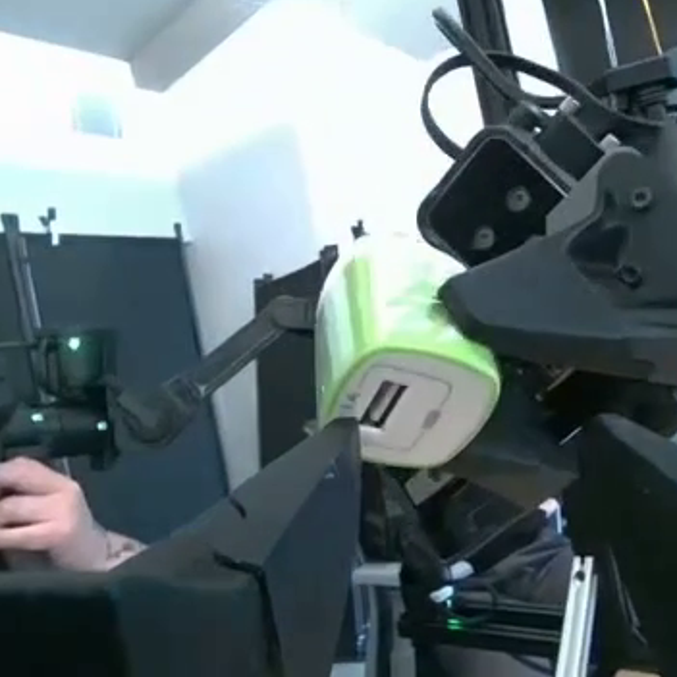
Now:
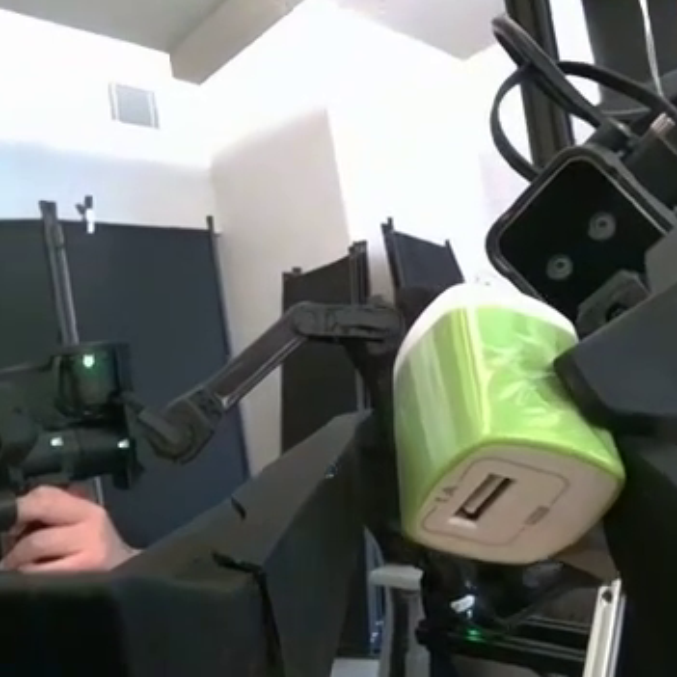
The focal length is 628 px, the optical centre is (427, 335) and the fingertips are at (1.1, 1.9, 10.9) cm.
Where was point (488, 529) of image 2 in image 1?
[392, 434]
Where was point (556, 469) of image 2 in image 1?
[439, 374]
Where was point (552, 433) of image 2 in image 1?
[434, 343]
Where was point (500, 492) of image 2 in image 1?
[397, 399]
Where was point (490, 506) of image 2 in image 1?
[391, 412]
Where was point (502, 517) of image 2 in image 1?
[402, 423]
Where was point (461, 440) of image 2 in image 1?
[357, 351]
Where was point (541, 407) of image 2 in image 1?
[426, 325]
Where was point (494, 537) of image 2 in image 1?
[399, 442]
